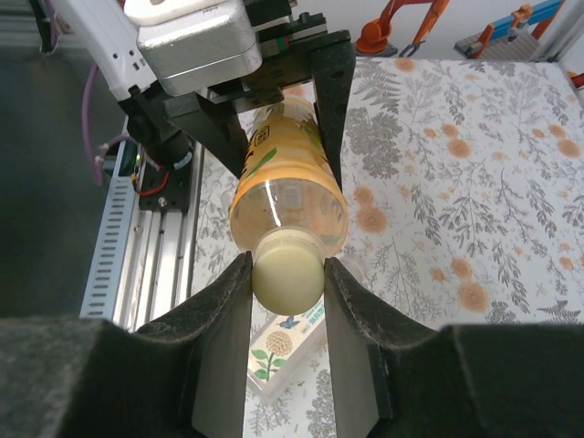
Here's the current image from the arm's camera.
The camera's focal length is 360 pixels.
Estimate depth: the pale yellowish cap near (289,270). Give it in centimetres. 13.8 centimetres
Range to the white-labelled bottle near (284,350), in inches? 14.9 inches
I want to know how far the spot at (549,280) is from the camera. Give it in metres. 0.506 metres
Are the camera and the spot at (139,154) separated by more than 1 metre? no
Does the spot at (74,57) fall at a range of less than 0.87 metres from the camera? yes
